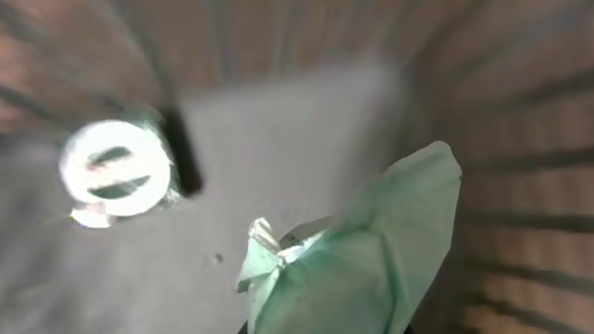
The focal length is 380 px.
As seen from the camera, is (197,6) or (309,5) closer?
(197,6)

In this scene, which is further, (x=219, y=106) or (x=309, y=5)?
(x=219, y=106)

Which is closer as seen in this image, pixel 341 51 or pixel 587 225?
pixel 587 225

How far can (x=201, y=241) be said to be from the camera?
0.925 ft

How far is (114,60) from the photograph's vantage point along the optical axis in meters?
0.20

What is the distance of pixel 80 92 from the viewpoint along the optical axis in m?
0.22

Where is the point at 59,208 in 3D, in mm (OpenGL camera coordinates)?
(-163, -29, -267)

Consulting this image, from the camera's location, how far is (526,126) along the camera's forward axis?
211 mm

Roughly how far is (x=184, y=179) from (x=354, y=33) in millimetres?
156

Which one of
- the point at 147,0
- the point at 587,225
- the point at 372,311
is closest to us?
the point at 372,311

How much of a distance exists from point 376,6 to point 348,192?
0.14 m

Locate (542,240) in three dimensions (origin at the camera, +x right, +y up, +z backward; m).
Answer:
(0.141, -0.042, -0.210)

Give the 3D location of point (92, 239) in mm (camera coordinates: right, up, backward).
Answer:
(-142, -51, -269)

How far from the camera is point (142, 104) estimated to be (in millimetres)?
263

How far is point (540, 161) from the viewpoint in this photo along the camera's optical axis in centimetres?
20.9

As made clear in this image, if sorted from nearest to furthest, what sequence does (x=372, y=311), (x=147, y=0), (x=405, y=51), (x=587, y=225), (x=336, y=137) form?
(x=372, y=311) < (x=147, y=0) < (x=587, y=225) < (x=405, y=51) < (x=336, y=137)

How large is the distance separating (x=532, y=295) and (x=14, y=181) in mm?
342

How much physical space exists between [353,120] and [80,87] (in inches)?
7.43

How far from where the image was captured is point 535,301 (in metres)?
0.22

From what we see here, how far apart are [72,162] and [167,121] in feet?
0.22

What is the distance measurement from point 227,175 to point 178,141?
0.04m

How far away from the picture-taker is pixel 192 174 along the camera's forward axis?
0.28m

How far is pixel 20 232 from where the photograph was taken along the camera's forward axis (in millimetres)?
262
